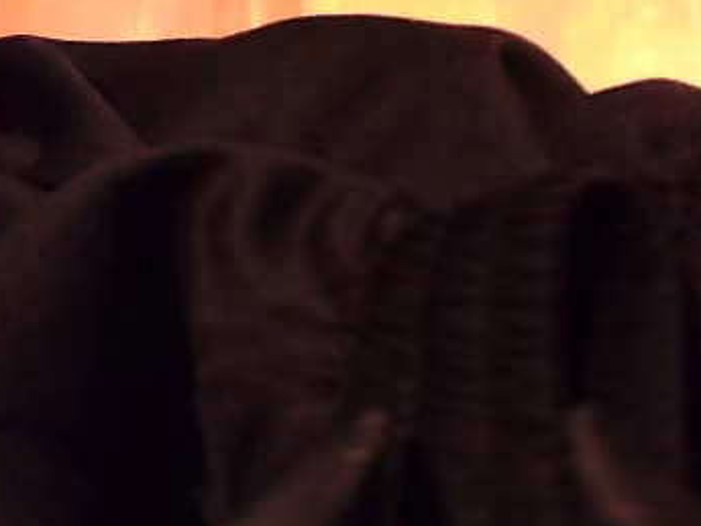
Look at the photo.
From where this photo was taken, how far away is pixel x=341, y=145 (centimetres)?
It's roughly 20.3 centimetres from the lens.
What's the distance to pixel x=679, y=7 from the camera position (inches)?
7.6 inches.
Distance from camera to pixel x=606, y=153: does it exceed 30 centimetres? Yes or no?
no
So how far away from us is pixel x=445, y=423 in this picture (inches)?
I'd estimate 5.8 inches.
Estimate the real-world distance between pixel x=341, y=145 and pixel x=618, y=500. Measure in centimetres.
Just about 11.9 centimetres.
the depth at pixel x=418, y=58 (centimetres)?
Maybe 20.0 centimetres.
